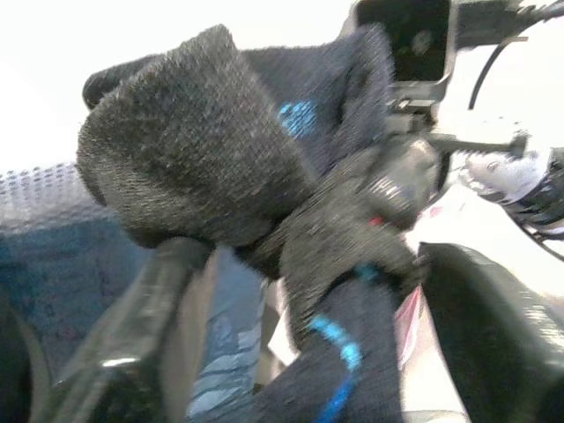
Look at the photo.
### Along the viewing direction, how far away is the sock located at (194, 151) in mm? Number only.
80

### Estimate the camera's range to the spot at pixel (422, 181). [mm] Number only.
104

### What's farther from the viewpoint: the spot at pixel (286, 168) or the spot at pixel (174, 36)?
spot at pixel (174, 36)

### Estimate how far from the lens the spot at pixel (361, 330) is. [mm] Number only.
68

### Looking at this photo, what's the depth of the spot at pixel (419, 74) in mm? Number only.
151

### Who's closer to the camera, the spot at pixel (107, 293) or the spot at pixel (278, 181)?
spot at pixel (278, 181)

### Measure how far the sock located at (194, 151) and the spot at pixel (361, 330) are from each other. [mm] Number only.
51

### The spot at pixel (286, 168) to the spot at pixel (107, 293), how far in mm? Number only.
345

